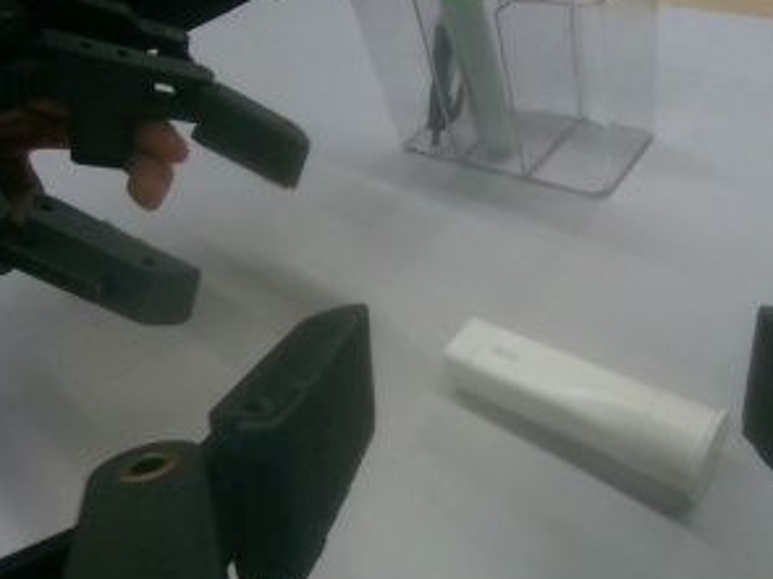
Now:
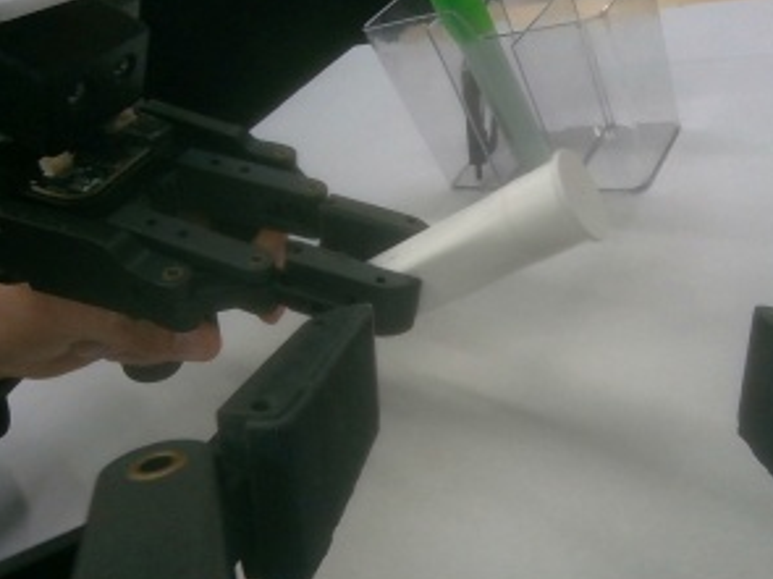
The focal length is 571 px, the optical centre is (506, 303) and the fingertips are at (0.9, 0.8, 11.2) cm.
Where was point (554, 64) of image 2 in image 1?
[537, 41]
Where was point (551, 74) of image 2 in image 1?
[531, 51]
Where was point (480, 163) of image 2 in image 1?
[439, 130]
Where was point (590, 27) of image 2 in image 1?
[584, 12]
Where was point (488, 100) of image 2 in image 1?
[459, 64]
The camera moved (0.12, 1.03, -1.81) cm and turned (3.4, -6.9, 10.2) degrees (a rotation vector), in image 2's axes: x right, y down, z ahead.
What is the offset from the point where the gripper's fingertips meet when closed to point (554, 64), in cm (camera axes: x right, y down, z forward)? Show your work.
In image 1: (537, 41)
Lens distortion: small
Without the rotation = (537, 41) rotated by (-3.4, 6.9, -10.2) degrees = (561, 71)
Shift in x = 561 - 554 = 7 px, too small to triangulate
Depth by eye ≈ 24.0 cm
Right of the camera = (x - centre x) · depth / focal length = (554 - 506) · 24.0 / 571 = 2.0 cm
Down from the camera = (y - centre y) · depth / focal length = (64 - 303) · 24.0 / 571 = -10.0 cm
Offset = (right, down, depth) - fingertips = (2.0, -10.0, 24.0) - (0.9, 0.8, 11.2) = (1.1, -10.8, 12.8) cm
Between the fingers? no
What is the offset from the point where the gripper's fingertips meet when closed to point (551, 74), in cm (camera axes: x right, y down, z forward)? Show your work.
In image 1: (531, 51)
Lens distortion: small
Without the rotation = (531, 51) rotated by (-3.4, 6.9, -10.2) degrees = (557, 82)
Shift in y = 82 - 74 = 8 px, too small to triangulate
Depth by eye ≈ 24.6 cm
Right of the camera = (x - centre x) · depth / focal length = (551 - 506) · 24.6 / 571 = 1.9 cm
Down from the camera = (y - centre y) · depth / focal length = (74 - 303) · 24.6 / 571 = -9.9 cm
Offset = (right, down, depth) - fingertips = (1.9, -9.9, 24.6) - (0.9, 0.8, 11.2) = (1.0, -10.7, 13.4) cm
Between the fingers? no
